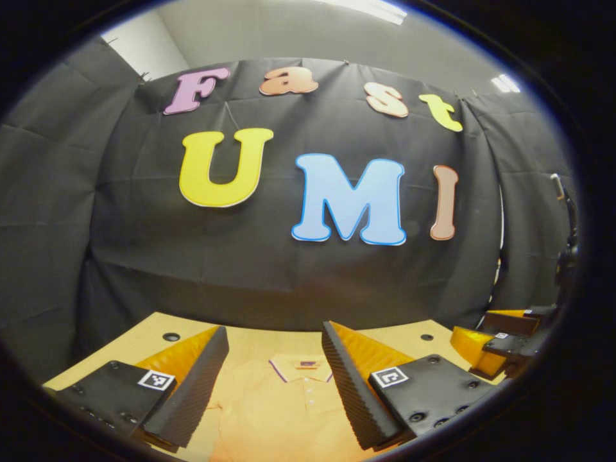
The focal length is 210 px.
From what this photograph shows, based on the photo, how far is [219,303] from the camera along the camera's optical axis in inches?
24.57

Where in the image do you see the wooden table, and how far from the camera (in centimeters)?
[248,340], 55.4 centimeters

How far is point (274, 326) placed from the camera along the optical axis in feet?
2.122

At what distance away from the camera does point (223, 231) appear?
64.0 centimetres

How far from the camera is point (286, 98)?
71.1cm

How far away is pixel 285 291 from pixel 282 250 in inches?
6.20

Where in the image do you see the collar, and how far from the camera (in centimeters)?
(303, 367), 43.5 centimeters

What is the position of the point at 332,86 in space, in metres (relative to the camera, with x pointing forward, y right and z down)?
(0.713, 0.150, -0.745)

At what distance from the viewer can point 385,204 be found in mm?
699

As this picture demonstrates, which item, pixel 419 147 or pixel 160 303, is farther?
pixel 419 147

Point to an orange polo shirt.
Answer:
(280, 404)

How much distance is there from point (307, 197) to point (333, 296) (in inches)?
15.36

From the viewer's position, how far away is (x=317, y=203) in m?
0.676

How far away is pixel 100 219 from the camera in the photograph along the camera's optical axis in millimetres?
569

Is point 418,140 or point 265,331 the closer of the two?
point 265,331

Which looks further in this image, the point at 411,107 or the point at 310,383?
the point at 411,107

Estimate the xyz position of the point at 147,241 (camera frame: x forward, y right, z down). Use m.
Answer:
(0.601, -0.598, 0.041)

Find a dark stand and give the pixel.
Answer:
[571, 249]

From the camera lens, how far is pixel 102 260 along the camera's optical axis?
55.8cm

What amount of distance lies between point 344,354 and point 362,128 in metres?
0.850

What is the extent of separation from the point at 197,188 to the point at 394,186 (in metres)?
0.722
